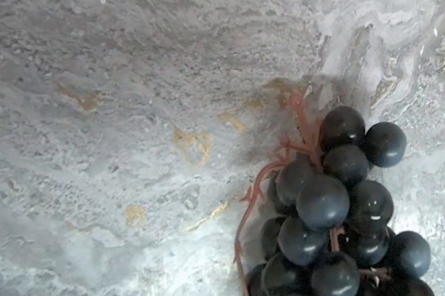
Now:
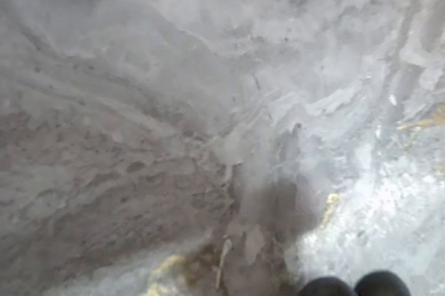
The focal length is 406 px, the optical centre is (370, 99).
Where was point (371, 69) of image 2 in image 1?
[425, 5]
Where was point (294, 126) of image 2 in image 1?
[368, 25]
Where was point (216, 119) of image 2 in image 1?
[323, 1]
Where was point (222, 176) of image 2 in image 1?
[318, 40]
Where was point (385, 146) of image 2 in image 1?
[424, 63]
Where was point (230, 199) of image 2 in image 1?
[318, 57]
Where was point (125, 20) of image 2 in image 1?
out of view
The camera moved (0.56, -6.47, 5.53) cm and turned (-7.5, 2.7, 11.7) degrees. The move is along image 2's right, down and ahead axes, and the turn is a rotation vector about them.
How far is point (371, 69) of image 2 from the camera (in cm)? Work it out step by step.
In image 1: (425, 5)
Lens distortion: small, but non-square pixels can throw off triangulation
Depth by eye ≈ 14.2 cm
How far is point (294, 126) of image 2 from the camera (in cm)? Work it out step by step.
In image 1: (368, 25)
Lens distortion: small, but non-square pixels can throw off triangulation
Depth by eye ≈ 13.2 cm
